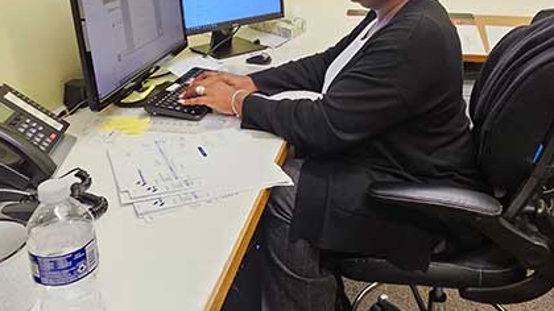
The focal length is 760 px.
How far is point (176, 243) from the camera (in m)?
1.188
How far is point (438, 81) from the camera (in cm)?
143.6
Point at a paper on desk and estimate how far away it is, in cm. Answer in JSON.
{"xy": [186, 169], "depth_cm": 137.0}
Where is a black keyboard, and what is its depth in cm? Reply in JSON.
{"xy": [172, 99], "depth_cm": 163.8}
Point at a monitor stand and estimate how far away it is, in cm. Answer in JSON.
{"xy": [226, 45], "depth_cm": 215.0}
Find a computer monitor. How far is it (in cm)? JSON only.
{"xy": [122, 5], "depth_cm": 154.9}
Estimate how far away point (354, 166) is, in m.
1.493
